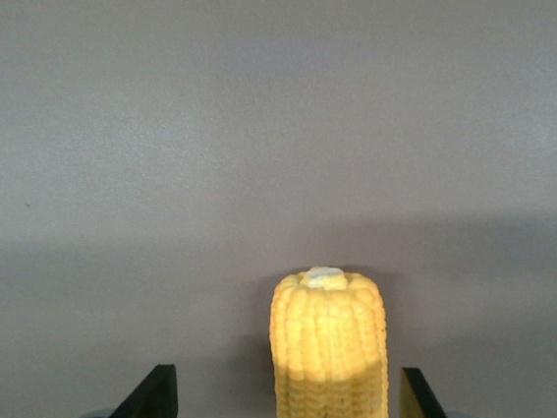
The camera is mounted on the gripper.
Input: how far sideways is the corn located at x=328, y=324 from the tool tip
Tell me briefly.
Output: Around 1.5 centimetres to the right.
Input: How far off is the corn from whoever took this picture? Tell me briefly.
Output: About 14.9 centimetres.
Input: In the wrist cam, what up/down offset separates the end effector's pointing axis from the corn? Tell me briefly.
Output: You need 2.7 centimetres up.
